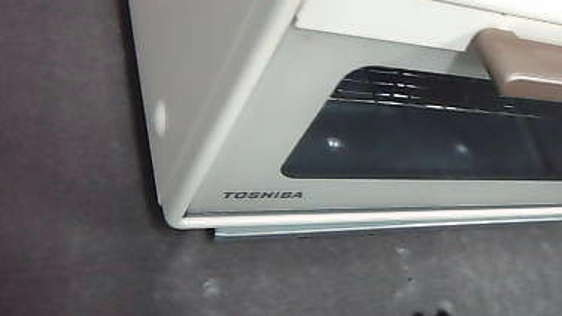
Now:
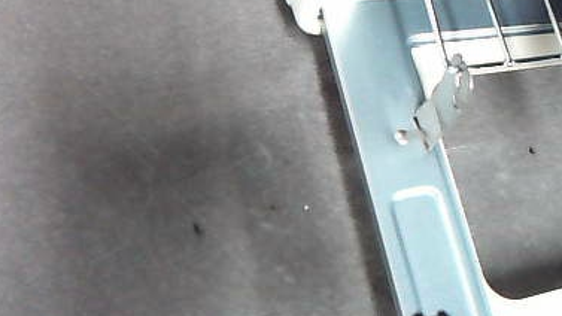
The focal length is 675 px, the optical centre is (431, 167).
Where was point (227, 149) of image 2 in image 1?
out of view
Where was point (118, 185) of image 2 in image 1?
out of view
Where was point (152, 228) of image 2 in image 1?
out of view
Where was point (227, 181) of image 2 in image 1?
out of view
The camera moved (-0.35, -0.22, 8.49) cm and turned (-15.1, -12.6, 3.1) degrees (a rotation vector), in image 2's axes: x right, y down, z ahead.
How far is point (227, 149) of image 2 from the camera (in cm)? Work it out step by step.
In image 1: out of view, so can't triangulate
Estimated depth ≈ 26.6 cm
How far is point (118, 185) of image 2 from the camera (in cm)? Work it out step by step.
In image 1: out of view, so can't triangulate
Estimated depth ≈ 24.8 cm
